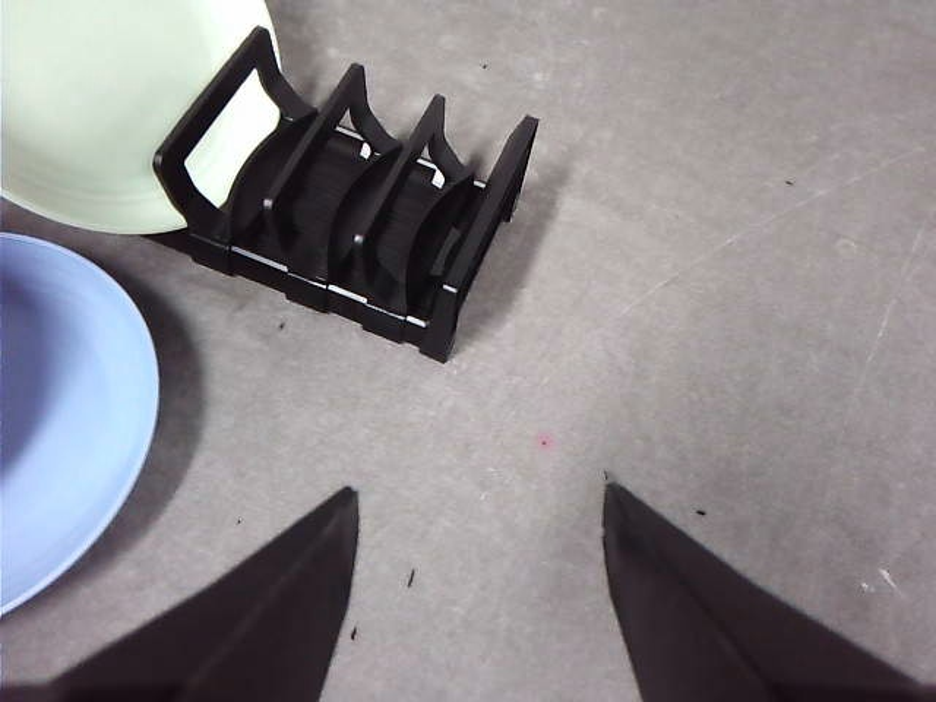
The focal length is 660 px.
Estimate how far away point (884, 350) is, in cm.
40.5
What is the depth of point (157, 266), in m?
0.373
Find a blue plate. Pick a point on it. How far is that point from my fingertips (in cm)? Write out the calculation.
Where the fingertips would meet: pixel (484, 507), depth ≈ 12.3 cm
Blue plate: pixel (79, 376), depth ≈ 33.8 cm
Forward = object depth − fingertip depth = 33.8 − 12.3 = 21.5 cm
Right of the fingertips ≈ -20.5 cm
Down from the fingertips ≈ -1.6 cm
Straight-line distance = √(forward² + right² + down²) = √(21.5² + (-20.5)² + (-1.6)²) = 29.7 cm
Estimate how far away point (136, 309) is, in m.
0.361
